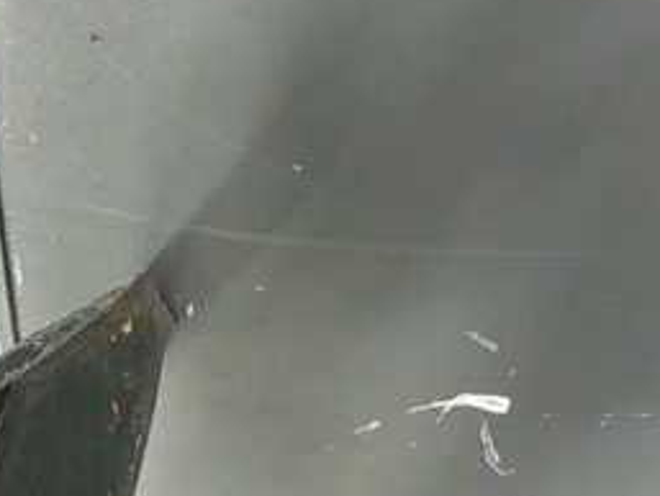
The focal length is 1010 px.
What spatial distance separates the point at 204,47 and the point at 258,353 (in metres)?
0.051

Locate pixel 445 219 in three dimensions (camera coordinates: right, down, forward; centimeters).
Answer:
(1.8, -0.4, 15.7)

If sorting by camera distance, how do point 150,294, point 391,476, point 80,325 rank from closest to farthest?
point 80,325
point 150,294
point 391,476

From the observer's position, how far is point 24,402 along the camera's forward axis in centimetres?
10.8

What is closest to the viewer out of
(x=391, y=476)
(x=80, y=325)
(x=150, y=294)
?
(x=80, y=325)

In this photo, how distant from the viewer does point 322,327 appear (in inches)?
6.51

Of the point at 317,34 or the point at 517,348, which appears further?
the point at 517,348

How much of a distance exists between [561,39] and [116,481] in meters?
0.087

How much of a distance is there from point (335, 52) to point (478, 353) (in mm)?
56

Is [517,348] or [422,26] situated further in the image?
[517,348]

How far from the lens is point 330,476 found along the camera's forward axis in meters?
0.177

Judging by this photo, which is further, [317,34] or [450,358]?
[450,358]

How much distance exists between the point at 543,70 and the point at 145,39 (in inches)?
2.30

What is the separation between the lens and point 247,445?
0.175 meters

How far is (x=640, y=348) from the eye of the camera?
16.5cm

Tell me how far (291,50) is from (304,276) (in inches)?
1.43

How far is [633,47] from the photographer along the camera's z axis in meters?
0.145

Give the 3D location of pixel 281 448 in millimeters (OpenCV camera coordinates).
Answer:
(-8, 34, 175)

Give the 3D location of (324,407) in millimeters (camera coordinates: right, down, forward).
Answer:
(0, 26, 171)

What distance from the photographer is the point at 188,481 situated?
177mm

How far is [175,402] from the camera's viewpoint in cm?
17.2

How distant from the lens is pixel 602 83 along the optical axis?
0.482 feet
